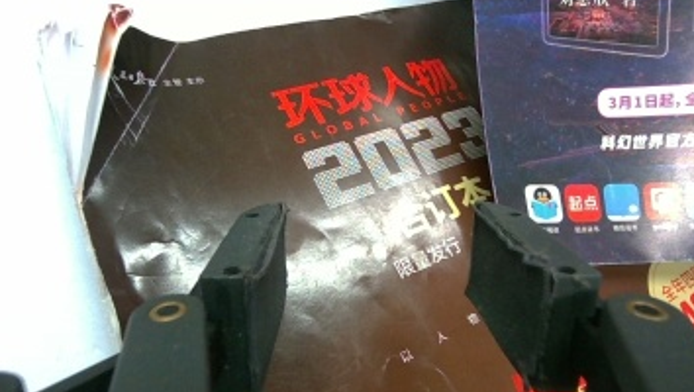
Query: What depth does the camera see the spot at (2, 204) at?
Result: About 0.119 m from the camera.
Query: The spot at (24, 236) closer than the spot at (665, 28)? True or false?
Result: True.
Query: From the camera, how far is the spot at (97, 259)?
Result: Maybe 0.105 m.
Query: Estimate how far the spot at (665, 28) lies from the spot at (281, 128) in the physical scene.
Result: ~0.139 m
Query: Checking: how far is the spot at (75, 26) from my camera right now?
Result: Estimated at 0.119 m.
